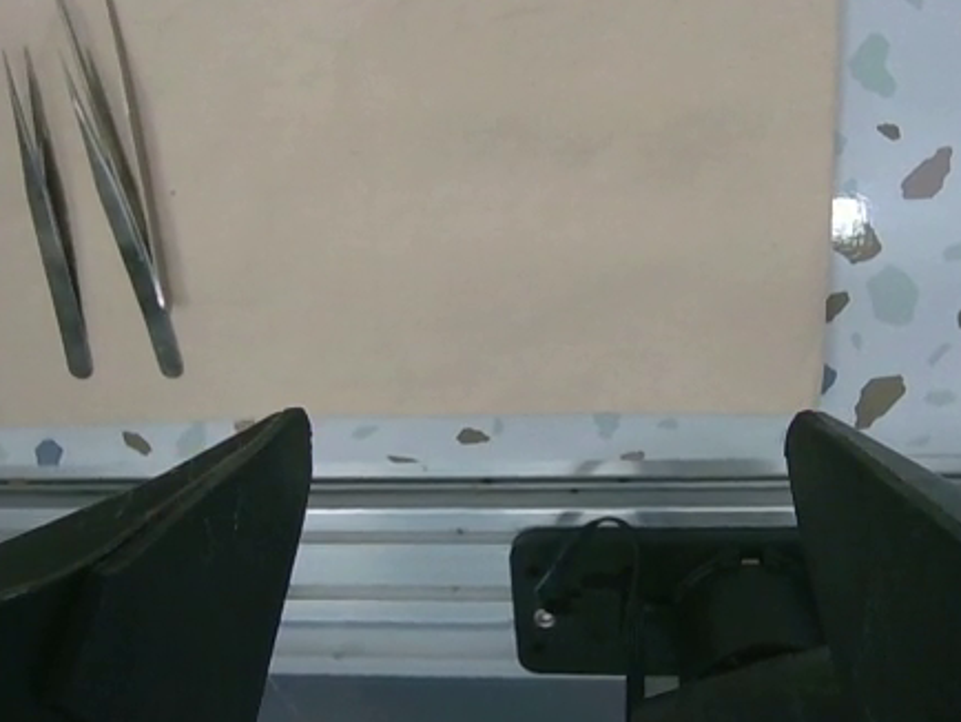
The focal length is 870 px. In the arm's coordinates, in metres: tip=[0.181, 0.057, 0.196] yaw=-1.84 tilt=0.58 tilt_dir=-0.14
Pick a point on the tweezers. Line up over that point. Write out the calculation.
Tweezers: at (34, 136)
Where the gripper would land: (595, 222)
Error right in the picture: about -0.214 m
Error up in the picture: about 0.032 m
Picture right, in the arm's axes = (cos(yaw), sin(yaw)) = (cos(-1.84), sin(-1.84)) = (-0.266, -0.964)
Picture up, in the arm's axes = (-sin(yaw), cos(yaw)) = (0.964, -0.266)
Move = error right * picture right + error up * picture up = -0.214 * (-0.266, -0.964) + 0.032 * (0.964, -0.266) = (0.088, 0.198) m
Goal = tip + move = (0.181, 0.057) + (0.088, 0.198) = (0.269, 0.255) m
Length of the move = sqrt(0.088^2 + 0.198^2) = 0.217 m
Lined up to begin with (within 0.02 m)? 0.217 >= 0.02, so no
